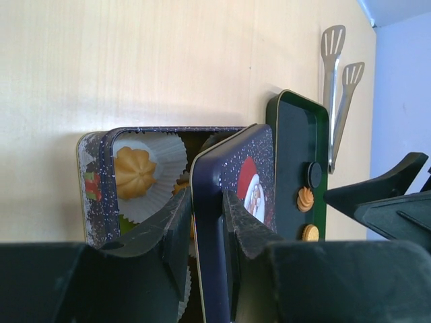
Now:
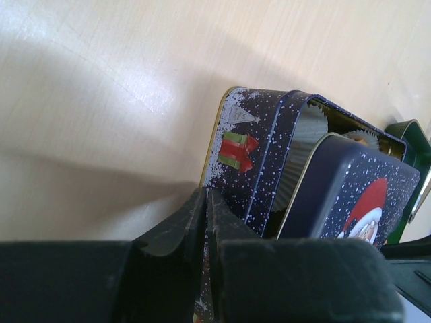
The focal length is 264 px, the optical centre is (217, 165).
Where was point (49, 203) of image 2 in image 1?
out of view
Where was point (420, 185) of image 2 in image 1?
[327, 137]
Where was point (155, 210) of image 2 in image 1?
hidden
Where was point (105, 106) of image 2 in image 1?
out of view
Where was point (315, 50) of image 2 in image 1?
[150, 70]
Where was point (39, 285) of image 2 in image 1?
on the gripper
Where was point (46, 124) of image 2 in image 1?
out of view
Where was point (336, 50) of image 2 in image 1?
[174, 63]
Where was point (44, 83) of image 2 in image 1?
out of view
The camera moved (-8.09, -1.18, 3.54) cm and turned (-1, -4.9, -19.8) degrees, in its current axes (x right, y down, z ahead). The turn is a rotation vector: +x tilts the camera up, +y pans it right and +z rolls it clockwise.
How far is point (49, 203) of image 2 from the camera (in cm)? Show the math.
Match in image 1: out of view, so can't triangulate
Depth ≈ 11.3 cm
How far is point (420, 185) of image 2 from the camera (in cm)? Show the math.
Match in image 1: (327, 137)
Lens distortion: small
With the camera's turn undone = (327, 137) rotated by (1, 4.9, 19.8) degrees = (358, 176)
Disparity in x = 358 − 420 = -62 px
Pixels from centre = 358 − 217 = 141 px
Depth = (focal length × move right − pixels from centre × move ahead) ÷ disparity = (264 × (-8.09) − 141 × 3.54) ÷ (-62) = (-2135.76 − 499.14) ÷ (-62) = -2634.9 ÷ (-62) = 42.5 cm
